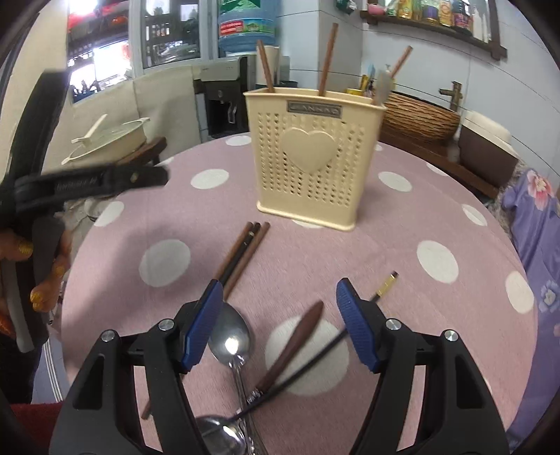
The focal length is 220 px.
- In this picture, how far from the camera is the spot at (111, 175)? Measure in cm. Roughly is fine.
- about 10 centimetres
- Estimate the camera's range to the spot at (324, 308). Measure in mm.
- about 185 millimetres
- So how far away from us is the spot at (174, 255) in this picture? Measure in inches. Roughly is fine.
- about 9 inches
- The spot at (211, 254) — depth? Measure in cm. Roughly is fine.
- about 23 centimetres
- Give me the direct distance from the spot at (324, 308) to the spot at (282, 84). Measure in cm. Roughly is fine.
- about 83 centimetres
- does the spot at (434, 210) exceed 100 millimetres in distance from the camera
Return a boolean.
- true
